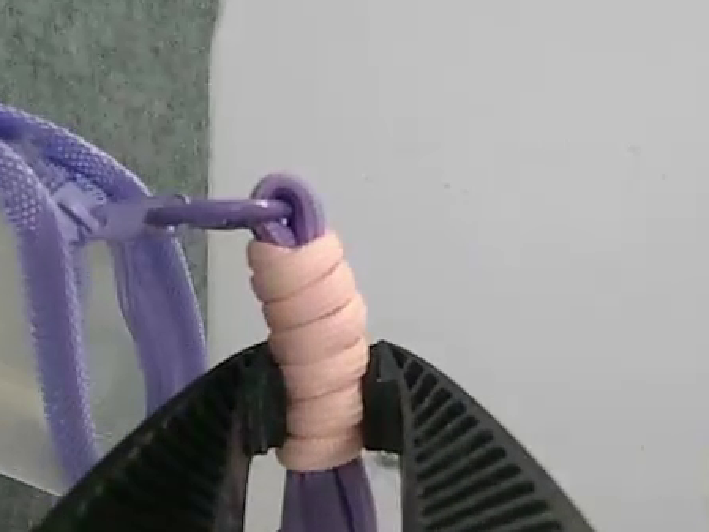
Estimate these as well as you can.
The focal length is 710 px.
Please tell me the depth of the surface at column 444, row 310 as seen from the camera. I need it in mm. 443
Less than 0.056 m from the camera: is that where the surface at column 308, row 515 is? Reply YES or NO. NO
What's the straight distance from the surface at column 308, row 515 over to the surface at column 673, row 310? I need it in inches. 12.9
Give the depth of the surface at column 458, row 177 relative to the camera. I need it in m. 0.436
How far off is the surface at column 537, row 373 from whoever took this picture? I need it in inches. 16.5
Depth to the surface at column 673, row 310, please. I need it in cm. 38.7
